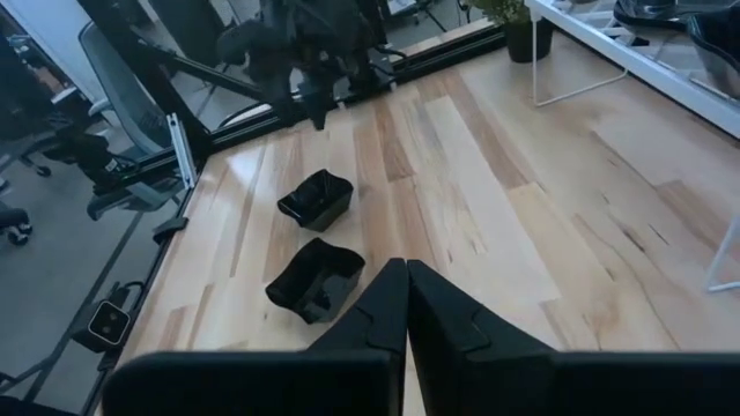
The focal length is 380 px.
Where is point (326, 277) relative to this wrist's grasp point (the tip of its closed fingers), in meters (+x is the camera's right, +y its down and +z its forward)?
(-0.055, 0.053, 0.281)

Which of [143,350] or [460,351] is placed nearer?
[460,351]

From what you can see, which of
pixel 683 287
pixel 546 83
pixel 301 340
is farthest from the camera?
pixel 546 83

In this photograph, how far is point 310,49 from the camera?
45.6 cm

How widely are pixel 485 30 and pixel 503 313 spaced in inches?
23.79

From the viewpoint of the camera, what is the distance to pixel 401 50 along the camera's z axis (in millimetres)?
786

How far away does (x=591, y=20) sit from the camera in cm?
34.8

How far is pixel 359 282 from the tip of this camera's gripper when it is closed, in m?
0.299

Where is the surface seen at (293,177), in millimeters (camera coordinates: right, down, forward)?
(-124, -51, 611)

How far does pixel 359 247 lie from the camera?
17.20 inches

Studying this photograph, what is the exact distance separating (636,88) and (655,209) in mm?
224

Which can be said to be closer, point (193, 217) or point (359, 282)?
point (359, 282)

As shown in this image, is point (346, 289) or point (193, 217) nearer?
point (346, 289)

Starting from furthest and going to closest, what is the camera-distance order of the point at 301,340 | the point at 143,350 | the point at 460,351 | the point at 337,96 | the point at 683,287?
the point at 337,96
the point at 143,350
the point at 301,340
the point at 683,287
the point at 460,351

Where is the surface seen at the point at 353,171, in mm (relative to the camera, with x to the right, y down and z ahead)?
(-24, -56, 562)

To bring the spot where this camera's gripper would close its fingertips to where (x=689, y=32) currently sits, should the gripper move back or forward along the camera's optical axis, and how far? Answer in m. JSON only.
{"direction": "forward", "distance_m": 0.128}

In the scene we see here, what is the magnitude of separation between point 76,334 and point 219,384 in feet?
1.743

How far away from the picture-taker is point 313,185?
1.665 feet

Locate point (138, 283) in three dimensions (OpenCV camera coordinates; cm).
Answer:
(-33.0, 10.6, 53.3)

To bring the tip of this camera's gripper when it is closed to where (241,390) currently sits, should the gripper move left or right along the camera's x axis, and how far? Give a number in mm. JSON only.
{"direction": "left", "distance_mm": 23}

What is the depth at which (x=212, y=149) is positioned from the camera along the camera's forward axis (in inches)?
30.93

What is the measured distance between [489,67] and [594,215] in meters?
0.381

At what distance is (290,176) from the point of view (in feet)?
2.019

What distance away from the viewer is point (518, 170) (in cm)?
44.4

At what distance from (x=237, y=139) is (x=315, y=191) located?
35.9cm

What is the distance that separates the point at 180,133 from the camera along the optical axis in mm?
725

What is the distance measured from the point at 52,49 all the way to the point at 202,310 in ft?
12.618
